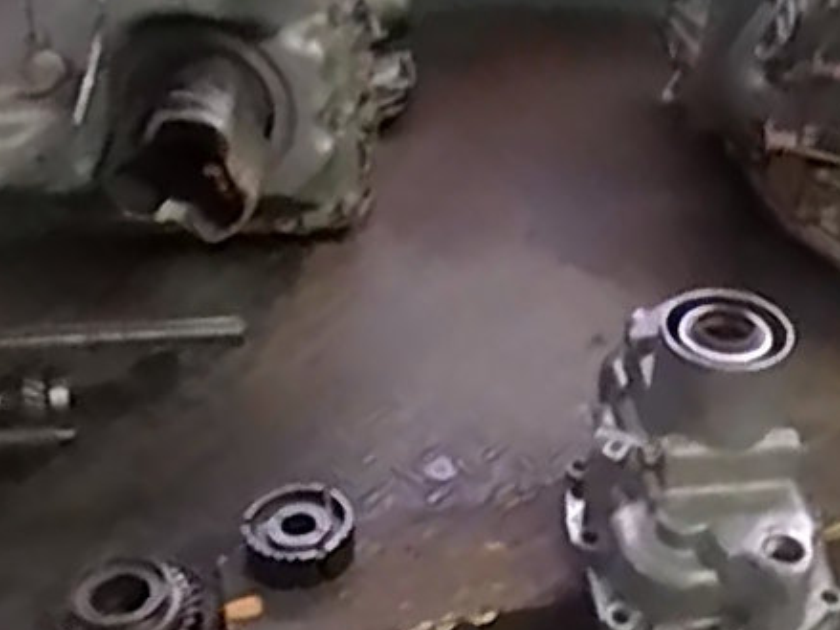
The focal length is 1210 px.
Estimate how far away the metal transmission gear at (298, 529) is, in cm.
66.7
